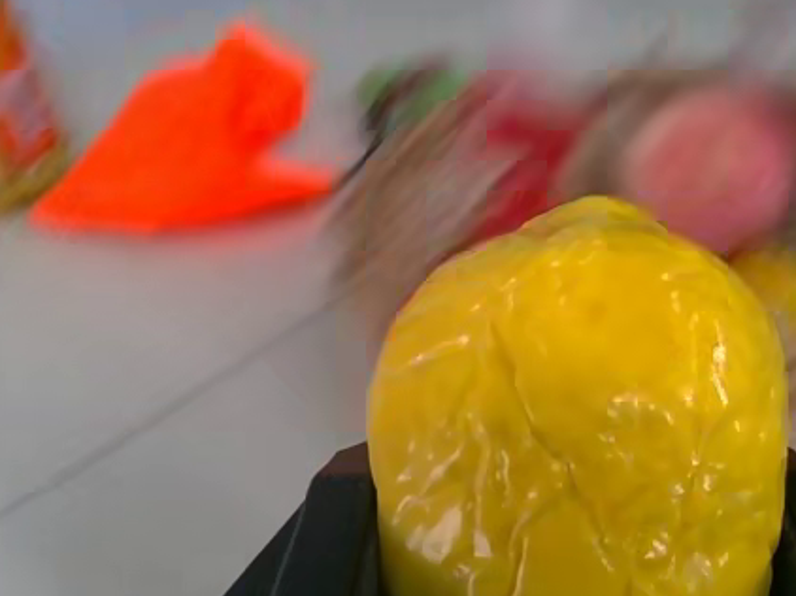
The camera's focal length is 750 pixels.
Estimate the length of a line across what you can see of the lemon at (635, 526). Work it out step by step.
Physical size ≈ 3.8 cm
Edges: (380, 526), (779, 526)
Size in the image = 779 − 380 = 399 px
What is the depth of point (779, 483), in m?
0.07
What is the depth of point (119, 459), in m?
0.28
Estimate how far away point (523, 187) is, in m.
0.31
